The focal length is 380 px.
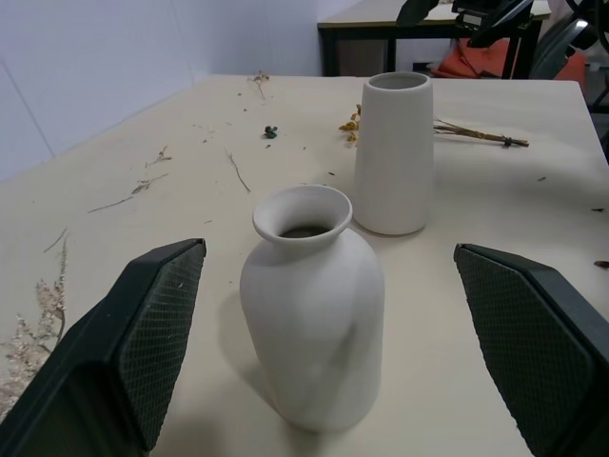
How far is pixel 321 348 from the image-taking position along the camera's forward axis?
17.6 centimetres

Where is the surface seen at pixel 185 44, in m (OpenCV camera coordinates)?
(-0.250, -0.391, 0.783)

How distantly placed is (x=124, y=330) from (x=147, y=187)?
476 mm

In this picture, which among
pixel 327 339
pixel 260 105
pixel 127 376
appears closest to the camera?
pixel 127 376

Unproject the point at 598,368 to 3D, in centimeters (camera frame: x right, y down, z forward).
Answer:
(4.5, 2.1, 5.7)

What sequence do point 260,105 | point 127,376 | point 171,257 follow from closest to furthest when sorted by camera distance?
point 127,376, point 171,257, point 260,105

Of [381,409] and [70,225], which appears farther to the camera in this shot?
[70,225]

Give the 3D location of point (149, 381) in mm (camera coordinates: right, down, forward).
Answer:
(-28, 27, 67)

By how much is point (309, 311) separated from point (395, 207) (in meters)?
0.199

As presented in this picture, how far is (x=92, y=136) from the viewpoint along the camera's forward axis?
0.631 m

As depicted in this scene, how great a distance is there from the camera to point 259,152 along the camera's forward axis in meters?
0.545

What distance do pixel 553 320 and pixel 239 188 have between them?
1.390ft

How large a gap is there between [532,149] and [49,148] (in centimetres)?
70.6

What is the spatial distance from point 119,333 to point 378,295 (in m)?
0.134

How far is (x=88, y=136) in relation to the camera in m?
0.626

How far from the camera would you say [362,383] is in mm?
198

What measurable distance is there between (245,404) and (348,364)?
3.31 inches

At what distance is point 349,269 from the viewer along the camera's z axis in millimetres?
170

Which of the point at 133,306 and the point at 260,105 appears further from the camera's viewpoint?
the point at 260,105

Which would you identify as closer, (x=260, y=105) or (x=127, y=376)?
(x=127, y=376)

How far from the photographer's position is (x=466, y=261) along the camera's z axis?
0.099 m

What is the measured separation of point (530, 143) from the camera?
1.641 feet

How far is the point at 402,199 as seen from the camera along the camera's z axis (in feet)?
1.106
